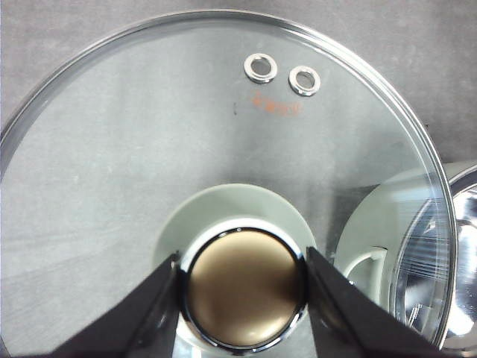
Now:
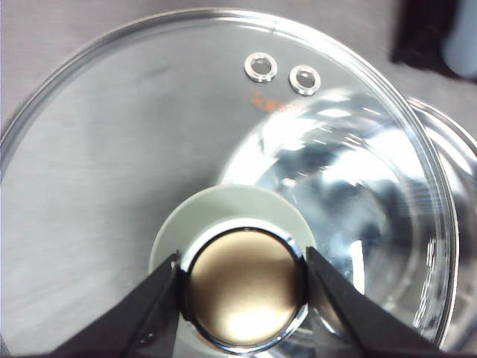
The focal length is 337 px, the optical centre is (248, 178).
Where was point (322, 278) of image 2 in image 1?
on the gripper
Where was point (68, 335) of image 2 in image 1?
hidden
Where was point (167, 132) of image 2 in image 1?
[320, 146]
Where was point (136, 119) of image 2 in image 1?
[296, 126]
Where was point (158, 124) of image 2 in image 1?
[314, 136]
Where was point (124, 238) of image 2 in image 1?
hidden
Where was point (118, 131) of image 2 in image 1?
[279, 133]
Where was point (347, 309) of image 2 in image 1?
on the gripper
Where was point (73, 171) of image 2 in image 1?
[231, 156]
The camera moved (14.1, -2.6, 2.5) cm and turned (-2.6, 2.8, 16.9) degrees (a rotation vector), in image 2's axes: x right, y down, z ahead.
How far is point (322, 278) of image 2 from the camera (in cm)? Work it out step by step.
Match in image 1: it moves with the camera, so can't triangulate
Depth ~ 8.8 cm
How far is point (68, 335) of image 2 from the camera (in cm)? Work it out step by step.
Match in image 1: hidden, so can't triangulate
Depth ~ 35.0 cm
